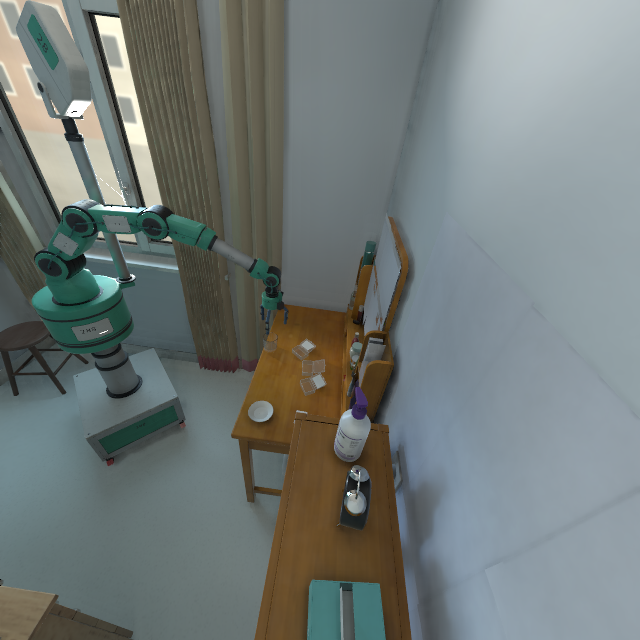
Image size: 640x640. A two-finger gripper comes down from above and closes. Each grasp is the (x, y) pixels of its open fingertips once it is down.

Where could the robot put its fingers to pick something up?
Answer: [[339, 481], [377, 496]]

